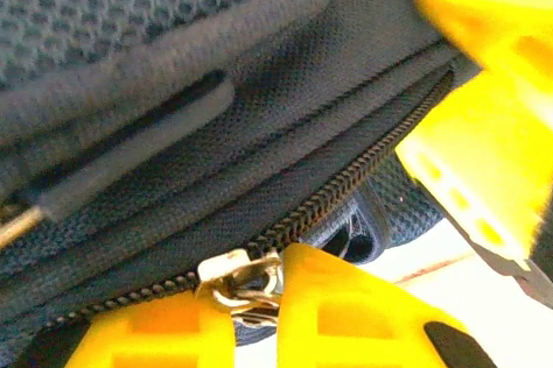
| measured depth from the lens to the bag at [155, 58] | 5.7 cm. |
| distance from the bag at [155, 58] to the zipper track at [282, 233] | 3.5 cm. |
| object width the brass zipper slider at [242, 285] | 1.3 cm. |
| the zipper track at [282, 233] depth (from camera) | 7.5 cm. |
